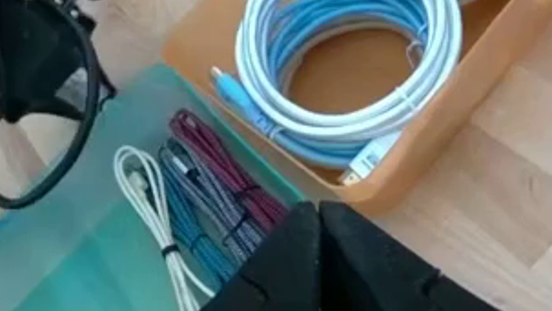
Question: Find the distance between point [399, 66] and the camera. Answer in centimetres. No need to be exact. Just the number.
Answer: 39

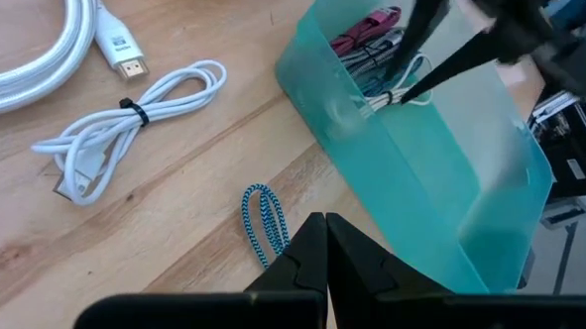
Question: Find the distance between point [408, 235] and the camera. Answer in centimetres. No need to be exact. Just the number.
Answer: 23

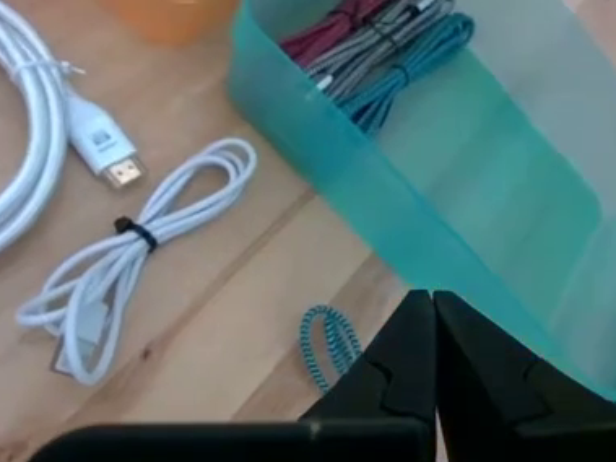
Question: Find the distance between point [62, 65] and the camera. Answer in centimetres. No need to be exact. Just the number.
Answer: 23

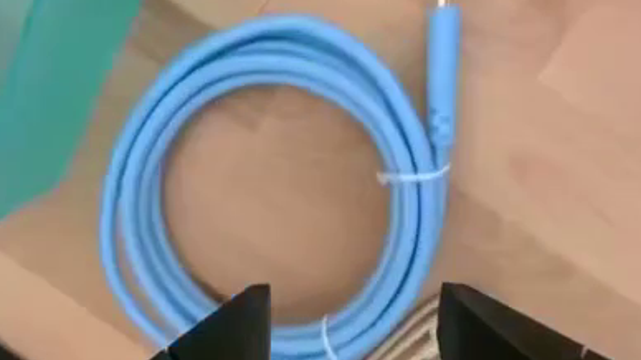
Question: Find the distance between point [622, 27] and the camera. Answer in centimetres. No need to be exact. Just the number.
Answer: 22

